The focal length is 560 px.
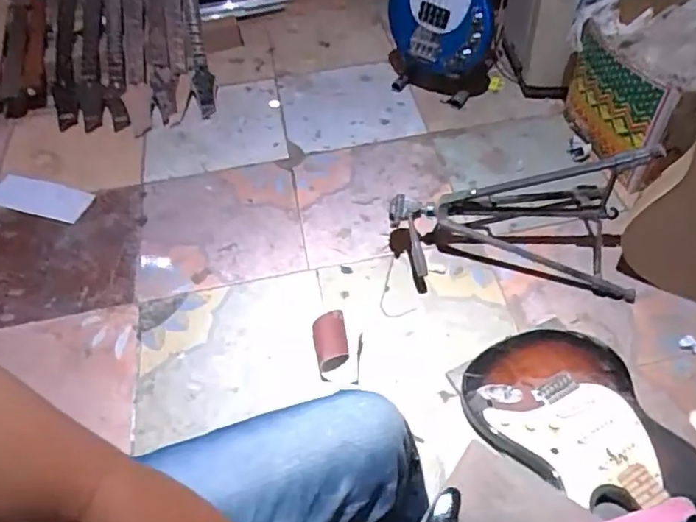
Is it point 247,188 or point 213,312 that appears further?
point 247,188

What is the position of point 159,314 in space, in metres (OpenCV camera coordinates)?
(-0.420, 0.120, 1.280)

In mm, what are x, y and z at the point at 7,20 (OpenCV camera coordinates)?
(-1117, -794, 1915)

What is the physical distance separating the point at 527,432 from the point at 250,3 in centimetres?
173.2

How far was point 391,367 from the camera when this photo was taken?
1.142m

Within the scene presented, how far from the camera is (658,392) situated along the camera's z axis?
106.5 cm

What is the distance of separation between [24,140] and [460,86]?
127.0 cm

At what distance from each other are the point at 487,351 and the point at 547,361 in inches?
4.55

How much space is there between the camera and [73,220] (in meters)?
1.481

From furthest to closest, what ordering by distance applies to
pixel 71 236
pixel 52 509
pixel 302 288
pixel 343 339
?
1. pixel 71 236
2. pixel 302 288
3. pixel 343 339
4. pixel 52 509

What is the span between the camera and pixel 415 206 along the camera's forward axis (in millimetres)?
1232

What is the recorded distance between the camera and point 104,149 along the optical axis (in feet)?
5.393

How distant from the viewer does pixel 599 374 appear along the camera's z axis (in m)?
1.040

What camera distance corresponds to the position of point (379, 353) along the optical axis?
1.164 metres

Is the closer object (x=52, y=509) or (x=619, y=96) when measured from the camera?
(x=52, y=509)

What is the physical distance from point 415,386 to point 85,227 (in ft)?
3.066

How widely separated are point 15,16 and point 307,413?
78.73 inches

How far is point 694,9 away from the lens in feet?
4.242

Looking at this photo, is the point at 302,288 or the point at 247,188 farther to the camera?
the point at 247,188

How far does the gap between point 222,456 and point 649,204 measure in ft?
3.120

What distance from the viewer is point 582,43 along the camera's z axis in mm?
1376

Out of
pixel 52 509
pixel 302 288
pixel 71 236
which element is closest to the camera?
pixel 52 509

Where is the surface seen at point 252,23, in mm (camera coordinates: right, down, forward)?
(-340, -860, 2059)
